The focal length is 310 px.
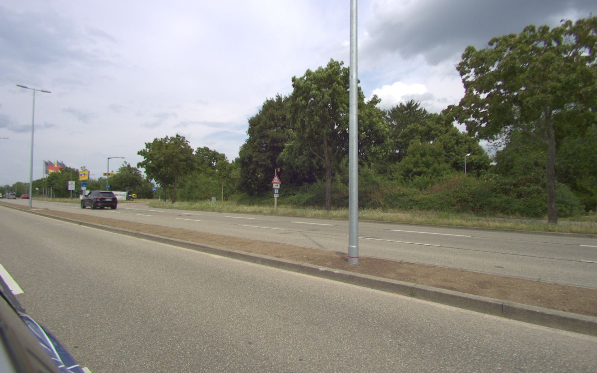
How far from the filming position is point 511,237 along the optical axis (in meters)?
11.6

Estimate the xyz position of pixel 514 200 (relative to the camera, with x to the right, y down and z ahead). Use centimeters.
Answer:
(1398, 92, 1968)

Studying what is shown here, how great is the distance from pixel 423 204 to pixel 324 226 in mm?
10796

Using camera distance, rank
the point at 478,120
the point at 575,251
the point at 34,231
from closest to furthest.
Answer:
the point at 575,251 → the point at 34,231 → the point at 478,120

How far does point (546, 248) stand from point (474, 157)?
1315 inches

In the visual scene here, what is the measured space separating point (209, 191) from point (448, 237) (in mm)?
40477

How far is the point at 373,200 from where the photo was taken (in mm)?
25987

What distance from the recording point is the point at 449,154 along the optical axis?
38.1 m

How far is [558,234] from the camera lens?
40.5ft

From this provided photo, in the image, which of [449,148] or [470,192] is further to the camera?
[449,148]

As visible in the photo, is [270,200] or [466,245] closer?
[466,245]

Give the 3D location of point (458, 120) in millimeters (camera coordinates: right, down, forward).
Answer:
(8986, -3425, 16896)

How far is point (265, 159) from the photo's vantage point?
107 feet

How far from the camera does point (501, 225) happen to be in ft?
45.8

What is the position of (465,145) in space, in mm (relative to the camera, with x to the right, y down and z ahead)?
(22462, -5053, 40604)

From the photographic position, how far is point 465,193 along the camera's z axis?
2131 cm

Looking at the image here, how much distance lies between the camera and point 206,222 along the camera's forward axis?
17.1 metres

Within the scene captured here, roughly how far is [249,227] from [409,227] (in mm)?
8069

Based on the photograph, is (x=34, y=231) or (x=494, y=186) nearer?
(x=34, y=231)

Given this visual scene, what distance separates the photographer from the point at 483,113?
15846 millimetres

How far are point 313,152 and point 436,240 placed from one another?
15373 mm

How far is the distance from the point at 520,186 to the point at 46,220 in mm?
28894

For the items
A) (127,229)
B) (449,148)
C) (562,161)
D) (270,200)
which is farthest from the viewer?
(449,148)
